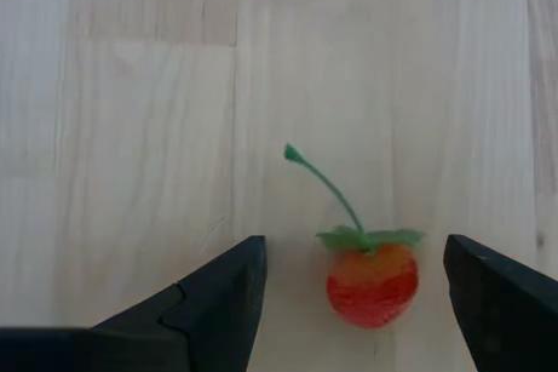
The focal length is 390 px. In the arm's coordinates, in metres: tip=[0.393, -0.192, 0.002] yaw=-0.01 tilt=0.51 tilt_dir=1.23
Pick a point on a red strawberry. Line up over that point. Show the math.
Red strawberry: pixel (370, 284)
Going straight down, the gripper lands at: (345, 253)
Error right in the image ~ 0.003 m
Error up in the image ~ -0.008 m
Image right, in the arm's axes = (cos(yaw), sin(yaw)) = (cos(-0.01), sin(-0.01)) = (1.000, -0.010)
Image up, in the arm's axes = (-sin(yaw), cos(yaw)) = (0.010, 1.000)
Move = error right * image right + error up * image up = 0.003 * (1.000, -0.010) + (-0.008) * (0.010, 1.000) = (0.003, -0.008) m
New position = tip + move = (0.393, -0.192) + (0.003, -0.008) = (0.396, -0.200) m
Distance to move = sqrt(0.003**2 + (-0.008)**2) = 0.009 m
Lined up to begin with (within 0.02 m)? 0.009 < 0.02, so yes
